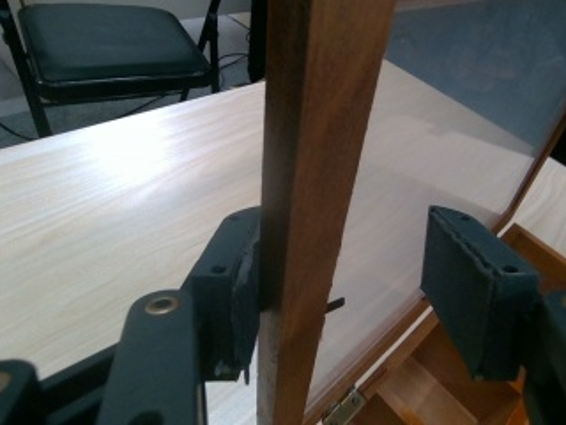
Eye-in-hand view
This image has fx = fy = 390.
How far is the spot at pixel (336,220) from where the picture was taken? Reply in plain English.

From where the picture was taken, the spot at pixel (336,220) is about 7.1cm away.

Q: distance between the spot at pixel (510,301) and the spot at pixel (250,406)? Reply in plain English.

As the crow flies, the spot at pixel (510,301) to the spot at pixel (250,406) is 19.6cm.

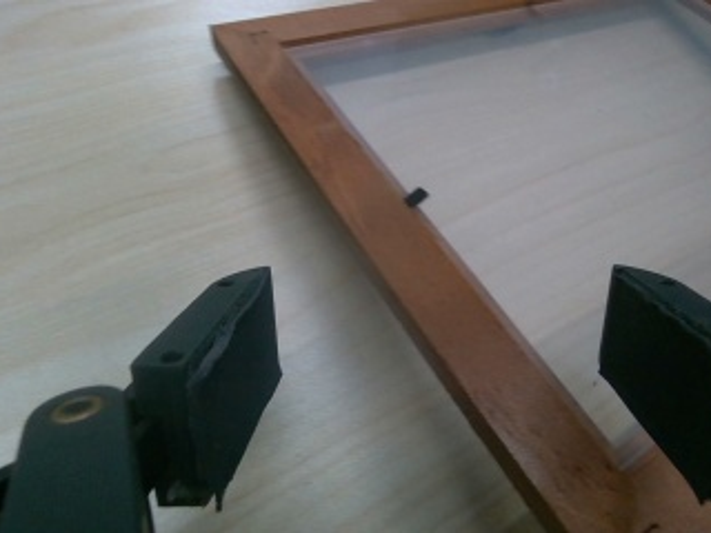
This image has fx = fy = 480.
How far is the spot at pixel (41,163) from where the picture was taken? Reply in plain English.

From where the picture was taken, the spot at pixel (41,163) is about 14.9cm away.

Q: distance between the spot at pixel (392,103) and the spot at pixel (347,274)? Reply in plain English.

As the crow flies, the spot at pixel (392,103) to the spot at pixel (347,274) is 7.7cm.

